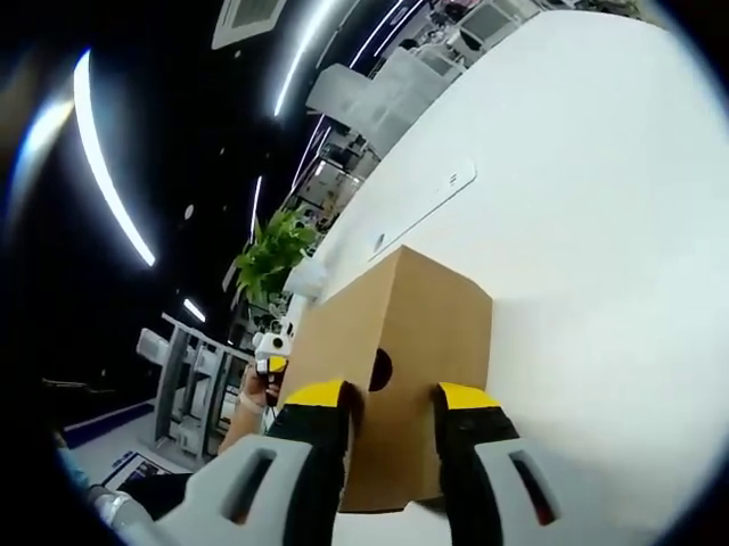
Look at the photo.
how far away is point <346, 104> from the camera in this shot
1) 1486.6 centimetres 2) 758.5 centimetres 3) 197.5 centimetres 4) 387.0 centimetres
4
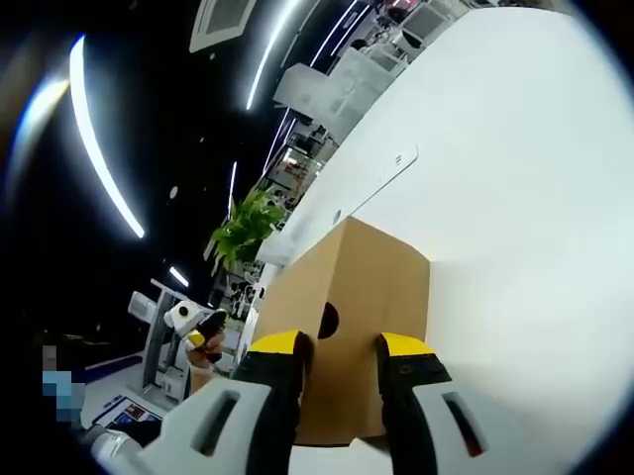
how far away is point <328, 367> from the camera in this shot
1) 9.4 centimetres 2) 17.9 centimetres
1
